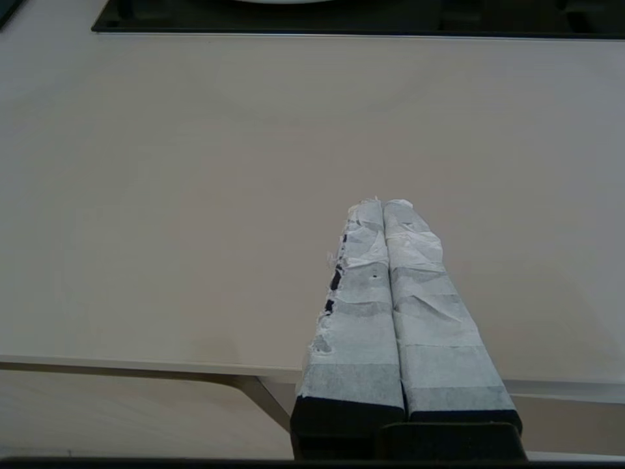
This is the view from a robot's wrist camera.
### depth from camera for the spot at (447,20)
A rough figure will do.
366 millimetres.

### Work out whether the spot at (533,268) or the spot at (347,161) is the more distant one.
The spot at (347,161).

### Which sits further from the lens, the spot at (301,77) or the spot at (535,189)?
The spot at (301,77).

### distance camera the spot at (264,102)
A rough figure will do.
331 millimetres.

